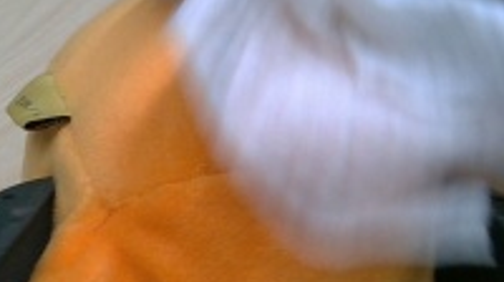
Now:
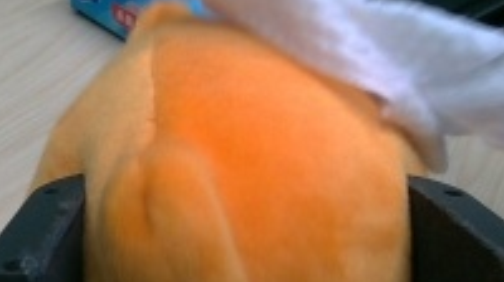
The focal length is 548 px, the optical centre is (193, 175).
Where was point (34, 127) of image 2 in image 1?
hidden
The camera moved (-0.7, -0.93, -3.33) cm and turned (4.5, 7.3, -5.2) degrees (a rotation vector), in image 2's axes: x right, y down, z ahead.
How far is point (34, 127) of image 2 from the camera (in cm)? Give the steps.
Same point in image 1: hidden, so can't triangulate
Estimated depth ≈ 31.2 cm
